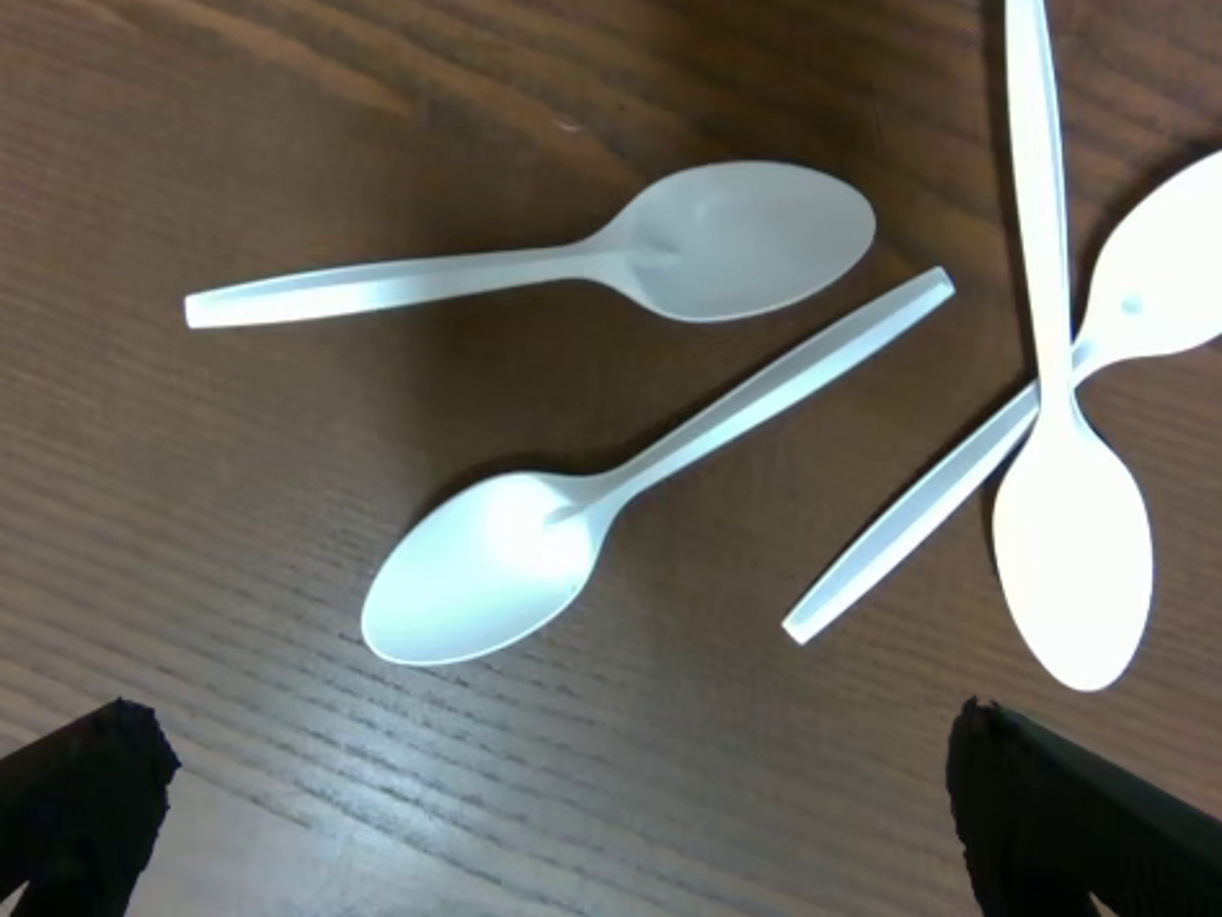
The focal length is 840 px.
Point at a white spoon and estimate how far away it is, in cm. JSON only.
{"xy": [1068, 520], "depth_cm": 20.7}
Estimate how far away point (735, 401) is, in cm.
21.1
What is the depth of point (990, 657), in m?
0.214
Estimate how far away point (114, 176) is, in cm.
21.1
